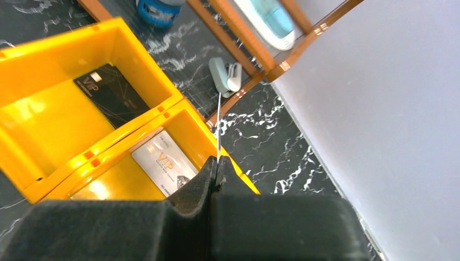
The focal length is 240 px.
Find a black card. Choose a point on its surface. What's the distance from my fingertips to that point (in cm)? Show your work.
Where the fingertips would meet: pixel (217, 160), depth ≈ 14.9 cm
Black card: pixel (104, 85), depth ≈ 31.4 cm
Forward = object depth − fingertip depth = 31.4 − 14.9 = 16.5 cm
Right of the fingertips ≈ -16.2 cm
Down from the fingertips ≈ -8.1 cm
Total distance = √(forward² + right² + down²) = √(16.5² + (-16.2)² + (-8.1)²) = 24.5 cm
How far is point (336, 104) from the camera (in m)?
0.470
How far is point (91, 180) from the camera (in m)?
0.273
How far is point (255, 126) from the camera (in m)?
0.448
